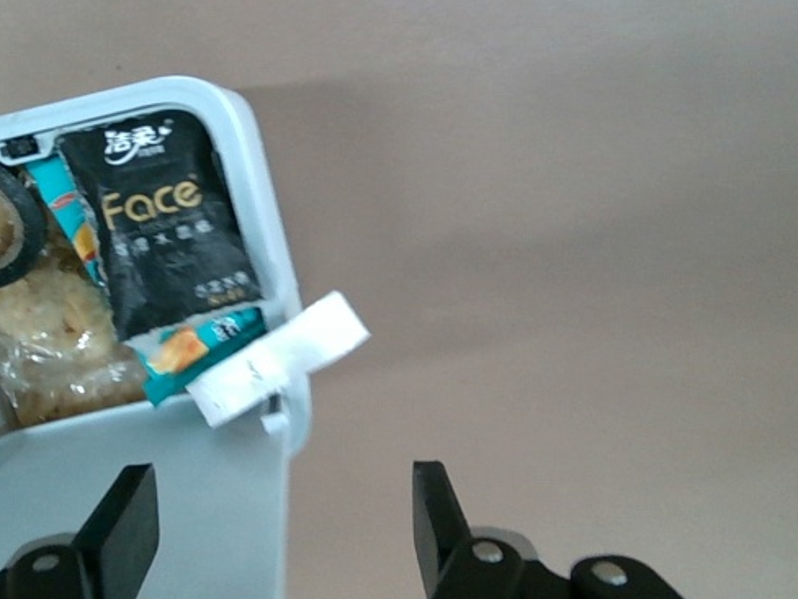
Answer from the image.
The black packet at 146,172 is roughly 4.4 centimetres across.
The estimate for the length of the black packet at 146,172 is 6.7 centimetres.
